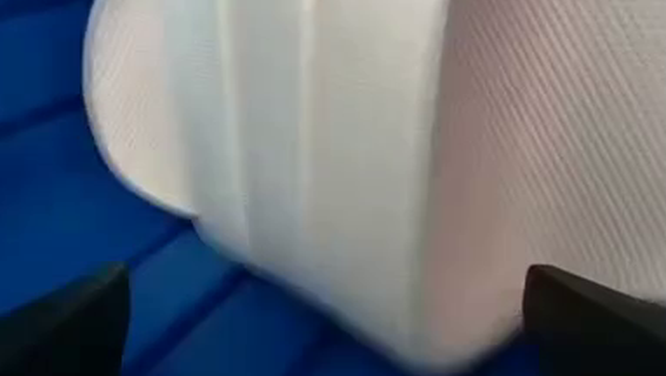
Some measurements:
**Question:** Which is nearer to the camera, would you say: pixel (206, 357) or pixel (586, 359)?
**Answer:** pixel (586, 359)

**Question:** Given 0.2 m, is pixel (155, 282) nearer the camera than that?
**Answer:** yes

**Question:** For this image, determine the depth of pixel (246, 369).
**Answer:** ~0.128 m

